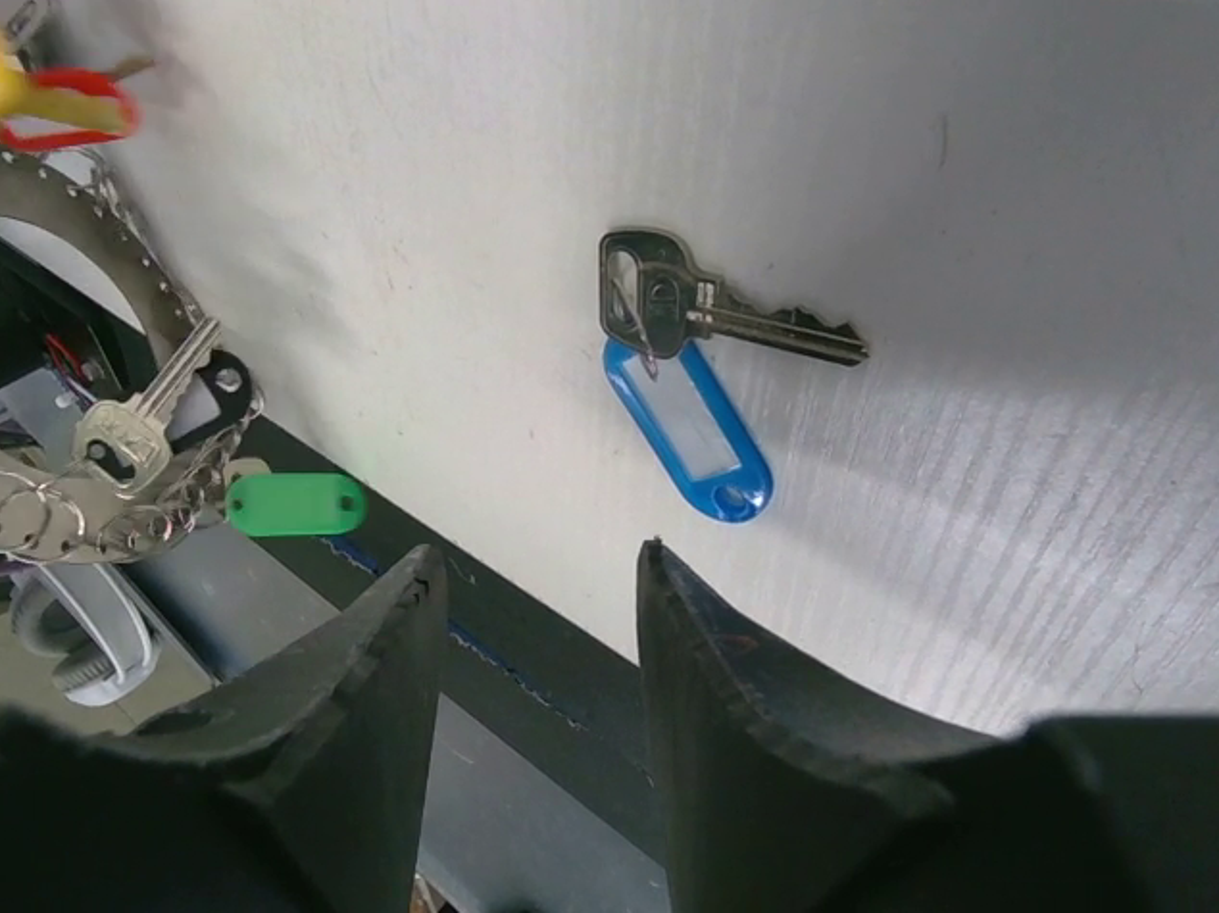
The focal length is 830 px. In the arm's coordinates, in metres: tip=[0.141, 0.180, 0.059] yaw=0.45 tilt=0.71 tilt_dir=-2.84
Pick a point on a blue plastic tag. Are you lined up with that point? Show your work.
Blue plastic tag: pixel (685, 414)
Where the gripper would land if lowered straight down: (665, 442)
Error right in the picture ≈ 0.003 m
Error up in the picture ≈ 0.008 m
Picture right, in the arm's axes = (cos(yaw), sin(yaw)) = (cos(0.45), sin(0.45)) = (0.900, 0.435)
Picture up, in the arm's axes = (-sin(yaw), cos(yaw)) = (-0.435, 0.900)
Move = error right × picture right + error up × picture up = 0.003 × (0.900, 0.435) + 0.008 × (-0.435, 0.900) = (-0.001, 0.009) m
Target = tip + move = (0.141, 0.180) + (-0.001, 0.009) = (0.140, 0.189) m
Length of the move = √((-0.001)² + 0.009²) = 0.009 m
Lined up (within 0.02 m)? 0.009 < 0.02, so yes
